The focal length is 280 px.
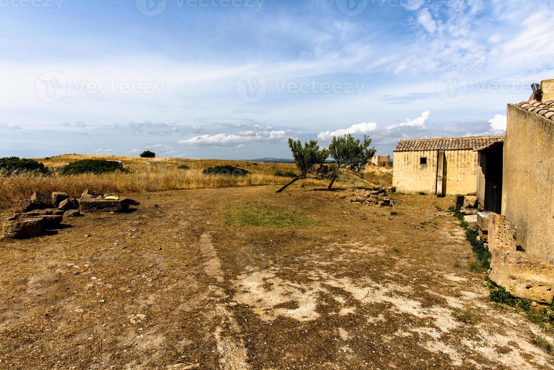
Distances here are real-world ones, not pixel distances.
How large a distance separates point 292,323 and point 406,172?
18757mm

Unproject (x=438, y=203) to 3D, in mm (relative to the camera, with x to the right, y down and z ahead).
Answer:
(8978, 1019, 15812)

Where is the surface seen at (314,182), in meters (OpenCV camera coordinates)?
(3.03, -0.23, 22.92)

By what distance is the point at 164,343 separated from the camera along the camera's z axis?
10.8ft

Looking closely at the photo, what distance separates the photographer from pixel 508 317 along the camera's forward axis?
13.0ft

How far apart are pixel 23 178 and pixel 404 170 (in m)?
20.6

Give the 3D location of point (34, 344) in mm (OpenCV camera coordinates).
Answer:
(-2704, 1785, 3174)

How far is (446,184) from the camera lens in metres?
18.9

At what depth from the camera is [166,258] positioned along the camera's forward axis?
20.4 feet

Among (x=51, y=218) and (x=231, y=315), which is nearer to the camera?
(x=231, y=315)

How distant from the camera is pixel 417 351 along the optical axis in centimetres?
323

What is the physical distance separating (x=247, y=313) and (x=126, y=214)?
7295 mm

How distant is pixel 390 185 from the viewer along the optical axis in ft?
94.5

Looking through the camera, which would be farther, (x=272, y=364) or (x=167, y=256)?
(x=167, y=256)

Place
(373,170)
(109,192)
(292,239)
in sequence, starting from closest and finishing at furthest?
(292,239), (109,192), (373,170)

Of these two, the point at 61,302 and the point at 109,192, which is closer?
the point at 61,302

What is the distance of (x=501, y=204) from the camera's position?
8.26m

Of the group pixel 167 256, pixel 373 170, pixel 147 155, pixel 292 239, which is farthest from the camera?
pixel 147 155

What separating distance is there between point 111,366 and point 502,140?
1048 centimetres

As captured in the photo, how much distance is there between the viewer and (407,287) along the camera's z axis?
495 centimetres

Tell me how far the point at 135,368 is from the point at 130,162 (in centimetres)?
4526

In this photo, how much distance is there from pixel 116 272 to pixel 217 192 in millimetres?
11109

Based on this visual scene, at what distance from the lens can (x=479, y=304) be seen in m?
4.35
